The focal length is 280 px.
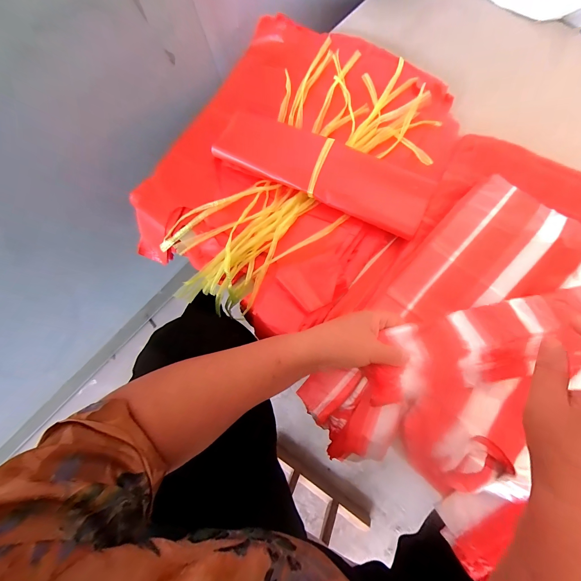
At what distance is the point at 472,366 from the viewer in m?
0.332

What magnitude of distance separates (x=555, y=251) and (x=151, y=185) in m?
0.606

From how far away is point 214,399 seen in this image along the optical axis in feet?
1.036

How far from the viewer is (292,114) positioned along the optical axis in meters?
0.499

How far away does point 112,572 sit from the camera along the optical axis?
0.196 meters

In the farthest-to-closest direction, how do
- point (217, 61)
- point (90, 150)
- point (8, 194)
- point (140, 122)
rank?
point (140, 122), point (217, 61), point (90, 150), point (8, 194)

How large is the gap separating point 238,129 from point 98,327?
0.801 meters

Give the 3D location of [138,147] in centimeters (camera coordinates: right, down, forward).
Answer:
(-34.4, -32.3, 64.1)

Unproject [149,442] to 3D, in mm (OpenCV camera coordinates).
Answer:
(-144, 154, 288)

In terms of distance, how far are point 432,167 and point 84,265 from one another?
0.812 meters

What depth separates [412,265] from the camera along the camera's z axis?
1.348ft

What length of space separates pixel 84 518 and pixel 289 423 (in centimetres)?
66.1

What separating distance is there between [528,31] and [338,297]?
639 millimetres

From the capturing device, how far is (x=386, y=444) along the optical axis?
0.369 meters

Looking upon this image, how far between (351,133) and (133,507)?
0.566 metres

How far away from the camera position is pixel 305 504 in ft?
2.538

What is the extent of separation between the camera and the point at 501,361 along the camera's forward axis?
1.071ft

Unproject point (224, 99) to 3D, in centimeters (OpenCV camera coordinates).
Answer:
(-11.6, -33.6, 49.8)

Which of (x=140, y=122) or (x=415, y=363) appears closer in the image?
(x=415, y=363)

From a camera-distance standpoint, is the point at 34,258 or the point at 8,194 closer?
the point at 8,194

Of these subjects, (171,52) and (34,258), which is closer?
(171,52)

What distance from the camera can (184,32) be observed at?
0.451 m

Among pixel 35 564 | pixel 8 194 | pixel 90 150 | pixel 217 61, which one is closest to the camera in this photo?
pixel 35 564
